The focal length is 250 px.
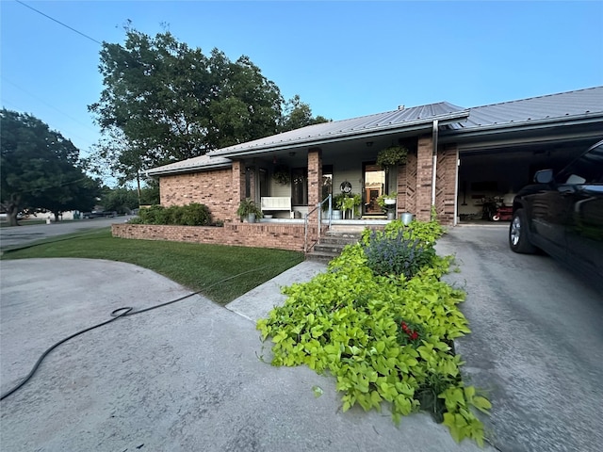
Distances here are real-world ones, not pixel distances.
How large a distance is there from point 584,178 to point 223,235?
25.8ft

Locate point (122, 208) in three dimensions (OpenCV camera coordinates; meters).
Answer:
(-36.16, -3.53, 50.22)

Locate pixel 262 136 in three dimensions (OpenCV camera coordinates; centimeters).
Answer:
(-322, -742, 2044)

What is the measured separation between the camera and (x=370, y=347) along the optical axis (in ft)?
6.72

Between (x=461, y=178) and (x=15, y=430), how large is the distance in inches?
502

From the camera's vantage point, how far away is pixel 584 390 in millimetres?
1594

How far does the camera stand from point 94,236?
1196 cm

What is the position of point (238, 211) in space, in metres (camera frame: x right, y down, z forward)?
(-2.03, -0.47, 8.04)

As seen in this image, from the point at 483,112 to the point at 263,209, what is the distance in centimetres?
814

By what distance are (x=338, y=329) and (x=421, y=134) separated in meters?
5.55

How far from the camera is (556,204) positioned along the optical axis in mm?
2836

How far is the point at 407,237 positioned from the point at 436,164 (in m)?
3.31

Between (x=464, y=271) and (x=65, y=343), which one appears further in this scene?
(x=464, y=271)

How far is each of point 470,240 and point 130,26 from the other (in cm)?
2557

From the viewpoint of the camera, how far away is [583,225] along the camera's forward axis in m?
2.24

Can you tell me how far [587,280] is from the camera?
215 centimetres

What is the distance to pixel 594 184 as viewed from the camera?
7.50 ft

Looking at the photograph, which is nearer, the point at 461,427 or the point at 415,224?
the point at 461,427

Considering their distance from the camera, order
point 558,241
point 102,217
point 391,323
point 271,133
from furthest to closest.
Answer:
point 102,217, point 271,133, point 558,241, point 391,323

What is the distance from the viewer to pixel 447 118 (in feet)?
17.4

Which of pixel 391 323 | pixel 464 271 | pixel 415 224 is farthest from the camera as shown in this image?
pixel 415 224

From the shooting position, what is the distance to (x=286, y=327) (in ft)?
8.48

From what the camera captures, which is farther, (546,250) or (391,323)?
(546,250)
